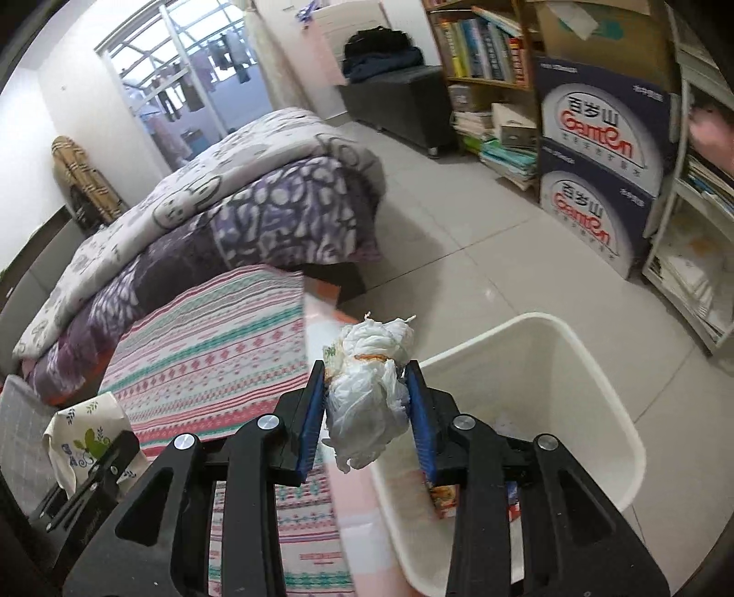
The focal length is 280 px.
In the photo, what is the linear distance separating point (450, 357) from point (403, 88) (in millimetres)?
1108

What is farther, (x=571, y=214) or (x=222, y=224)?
(x=571, y=214)

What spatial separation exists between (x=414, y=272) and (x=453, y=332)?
8.34 inches

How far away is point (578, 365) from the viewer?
215 mm

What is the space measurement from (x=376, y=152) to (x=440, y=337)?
1184 millimetres

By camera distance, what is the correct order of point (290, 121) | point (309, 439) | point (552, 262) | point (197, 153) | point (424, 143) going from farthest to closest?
1. point (197, 153)
2. point (424, 143)
3. point (290, 121)
4. point (552, 262)
5. point (309, 439)

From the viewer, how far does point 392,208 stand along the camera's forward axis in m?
0.95

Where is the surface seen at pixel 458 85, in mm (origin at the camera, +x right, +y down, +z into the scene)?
(339, -800, 789)

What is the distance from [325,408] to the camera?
0.325 ft

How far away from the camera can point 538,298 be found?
0.55m

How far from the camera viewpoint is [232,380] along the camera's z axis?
0.32 meters

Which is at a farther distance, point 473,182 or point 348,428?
point 473,182

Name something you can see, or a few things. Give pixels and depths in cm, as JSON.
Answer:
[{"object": "wad", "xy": [367, 391], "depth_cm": 9.5}]

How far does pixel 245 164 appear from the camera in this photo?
1.670 feet

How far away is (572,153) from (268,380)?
78.4 centimetres

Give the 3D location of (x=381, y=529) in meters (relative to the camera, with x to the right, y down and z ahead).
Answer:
(0.011, 0.186, 0.174)

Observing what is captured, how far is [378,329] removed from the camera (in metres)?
0.12

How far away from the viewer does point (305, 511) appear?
0.641ft
